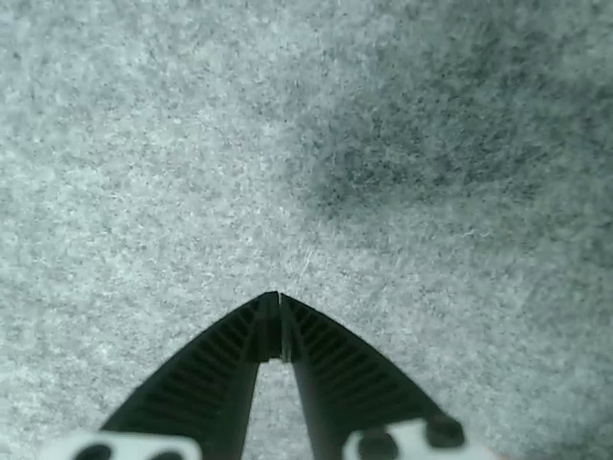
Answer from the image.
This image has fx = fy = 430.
(1) depth from camera for the spot at (392, 189)
Answer in m. Digits only.
Solution: 0.152
(2) What is the depth value of the spot at (610, 177)? Answer in m. Digits only.
Solution: 0.150
(3) Give me the range from the camera to the spot at (378, 334). Answer in m. Digits only.
Solution: 0.173
(4) how much behind the spot at (379, 90) is the spot at (556, 439)
Answer in m. Digits only.
Solution: 0.046
(5) What's the camera's distance to the spot at (18, 280)? Answer in m. Digits only.
Solution: 0.167
(6) What's the 3D distance the spot at (18, 280) to the spot at (360, 258)? Answer in m. Digits only.
Solution: 0.131
(7) Need depth of the spot at (360, 258) from the camera. Answer in m. Digits only.
Solution: 0.161
